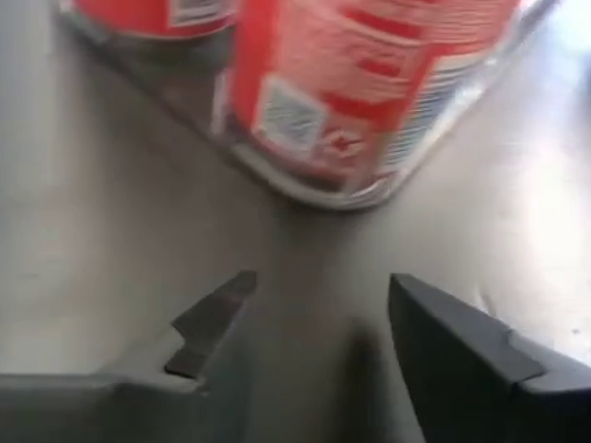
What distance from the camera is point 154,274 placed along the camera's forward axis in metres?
0.113

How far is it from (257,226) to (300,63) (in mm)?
49

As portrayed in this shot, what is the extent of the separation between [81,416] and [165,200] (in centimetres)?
9.6

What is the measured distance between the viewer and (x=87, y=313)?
0.104 metres

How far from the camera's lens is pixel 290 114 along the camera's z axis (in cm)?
11.1

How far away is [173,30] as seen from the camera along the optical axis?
0.143m

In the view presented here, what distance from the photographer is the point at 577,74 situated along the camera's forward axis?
21.9 cm

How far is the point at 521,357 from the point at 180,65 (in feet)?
0.455

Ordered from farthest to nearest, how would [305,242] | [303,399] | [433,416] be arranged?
1. [305,242]
2. [303,399]
3. [433,416]

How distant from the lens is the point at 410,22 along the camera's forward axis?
0.275ft

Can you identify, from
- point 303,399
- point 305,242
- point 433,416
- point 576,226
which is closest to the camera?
point 433,416

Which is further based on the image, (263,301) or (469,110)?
(469,110)

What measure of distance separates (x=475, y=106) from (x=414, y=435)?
0.441ft

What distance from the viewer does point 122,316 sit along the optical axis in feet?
0.347

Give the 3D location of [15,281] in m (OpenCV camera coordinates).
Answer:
(-0.067, 0.014, 0.104)

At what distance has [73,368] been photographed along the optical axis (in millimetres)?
97

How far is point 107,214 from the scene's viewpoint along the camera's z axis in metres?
0.119

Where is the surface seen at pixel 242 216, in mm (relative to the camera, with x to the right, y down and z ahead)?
(-16, -2, 129)

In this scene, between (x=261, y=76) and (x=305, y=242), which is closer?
(x=261, y=76)

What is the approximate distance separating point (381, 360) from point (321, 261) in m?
0.031

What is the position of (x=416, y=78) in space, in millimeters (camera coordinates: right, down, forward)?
(26, -31, 96)

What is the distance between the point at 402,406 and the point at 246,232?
0.200ft

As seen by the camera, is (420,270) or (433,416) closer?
(433,416)
